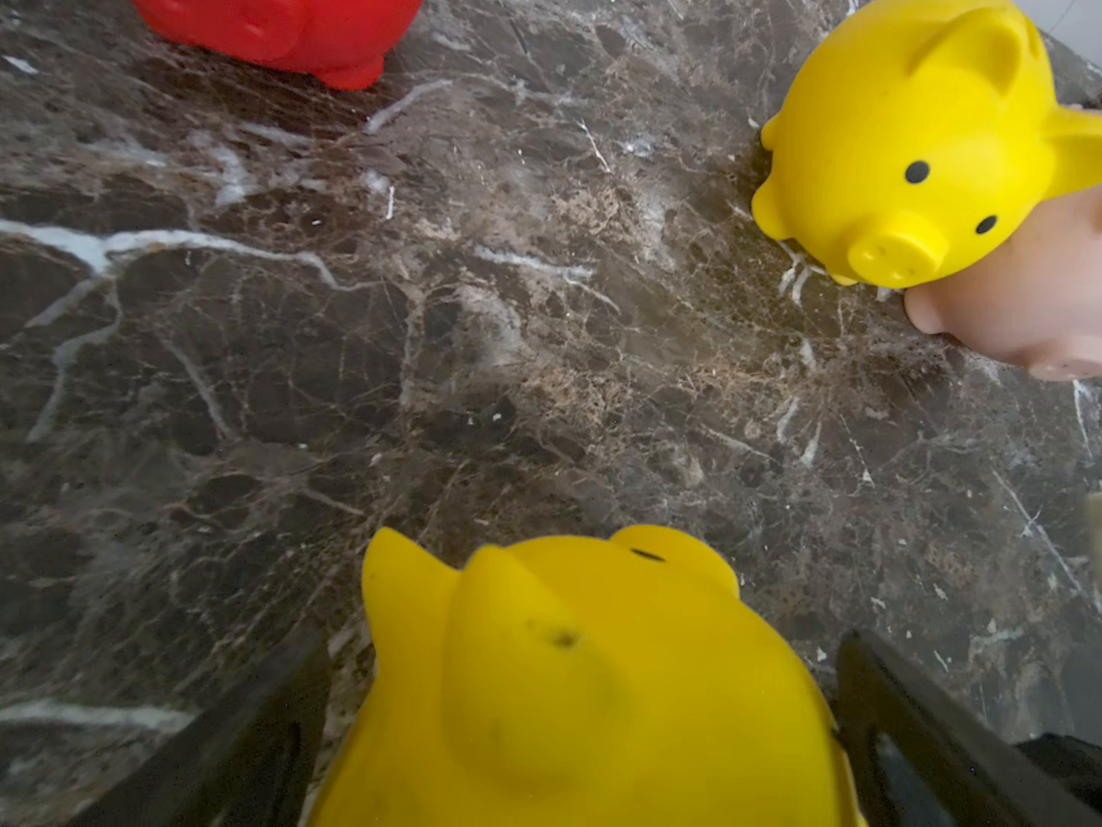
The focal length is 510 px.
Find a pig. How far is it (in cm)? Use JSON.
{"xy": [920, 138], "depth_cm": 18.0}
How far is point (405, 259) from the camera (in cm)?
17.7
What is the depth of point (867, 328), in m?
0.266
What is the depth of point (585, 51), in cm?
23.8
